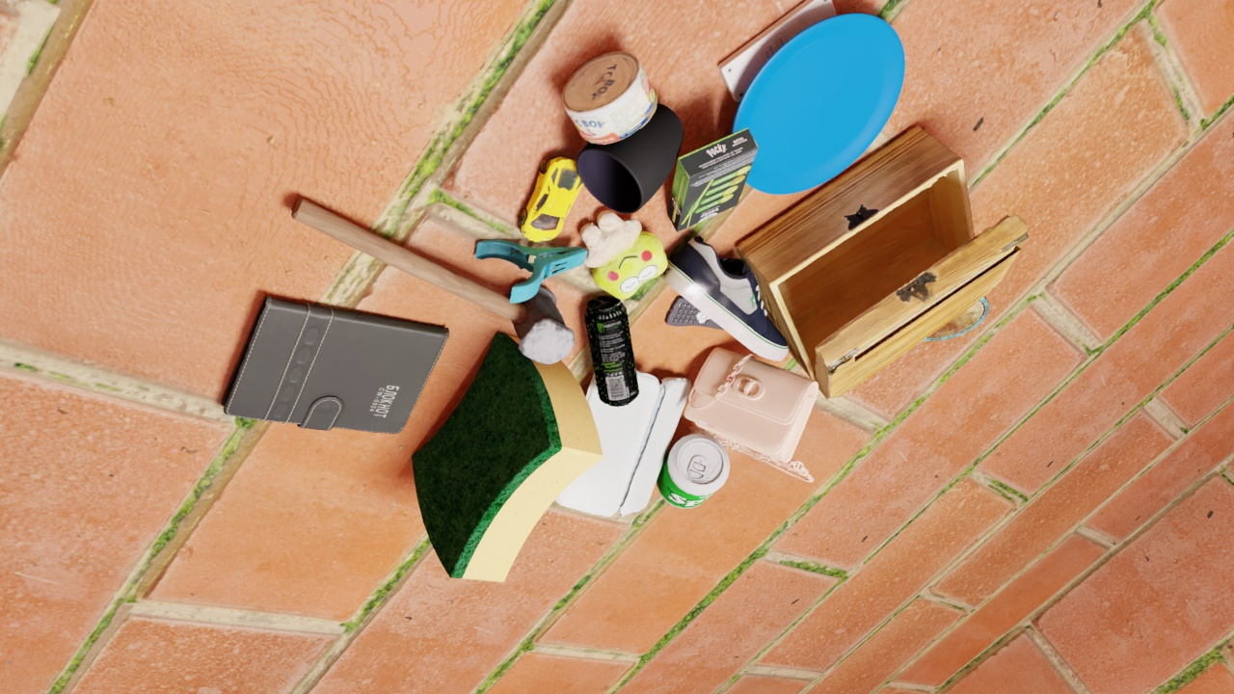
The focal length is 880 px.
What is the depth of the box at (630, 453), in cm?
120.0
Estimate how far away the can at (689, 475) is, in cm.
128.9
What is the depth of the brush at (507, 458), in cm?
105.3
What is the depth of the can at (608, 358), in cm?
109.4
